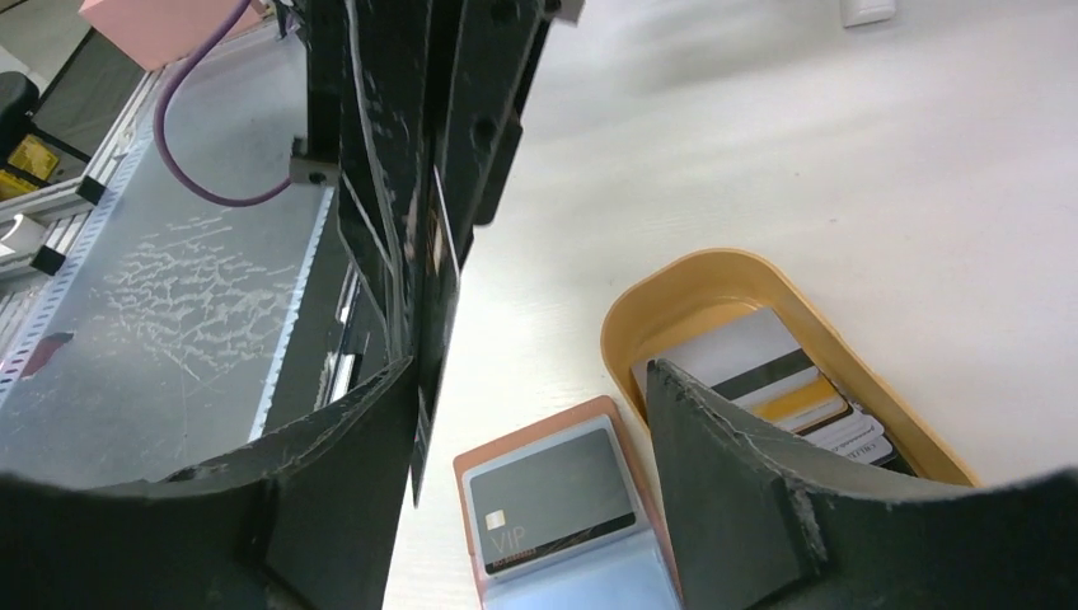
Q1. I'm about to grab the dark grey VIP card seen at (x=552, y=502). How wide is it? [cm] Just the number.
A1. 5.2

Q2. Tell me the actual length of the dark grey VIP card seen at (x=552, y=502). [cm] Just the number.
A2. 8.5

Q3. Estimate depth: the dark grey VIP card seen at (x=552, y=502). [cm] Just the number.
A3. 29.4

